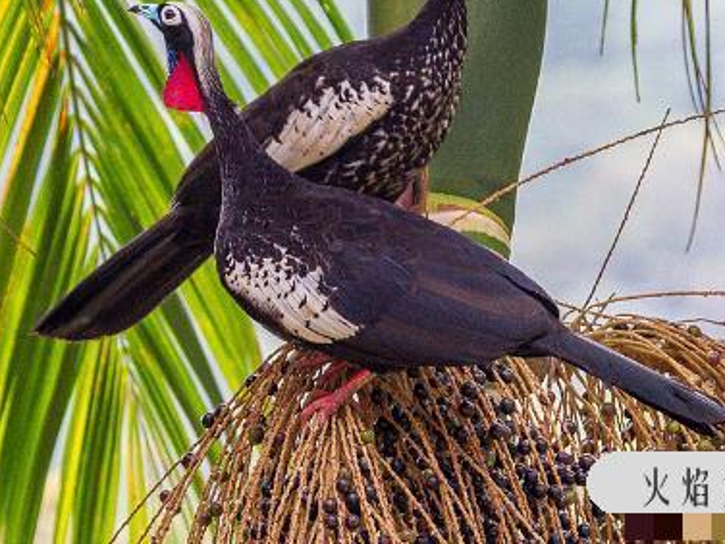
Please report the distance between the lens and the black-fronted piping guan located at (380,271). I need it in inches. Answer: Roughly 86.3 in
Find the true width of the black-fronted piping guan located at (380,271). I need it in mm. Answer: Roughly 189 mm
